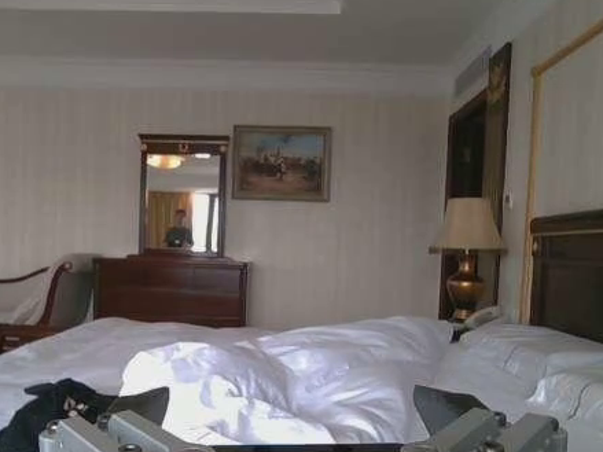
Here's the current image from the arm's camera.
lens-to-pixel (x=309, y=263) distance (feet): 14.7
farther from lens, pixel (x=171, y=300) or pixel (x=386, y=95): pixel (x=386, y=95)
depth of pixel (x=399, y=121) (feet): 15.0
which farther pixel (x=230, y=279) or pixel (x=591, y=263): pixel (x=230, y=279)
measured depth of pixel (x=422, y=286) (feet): 14.8
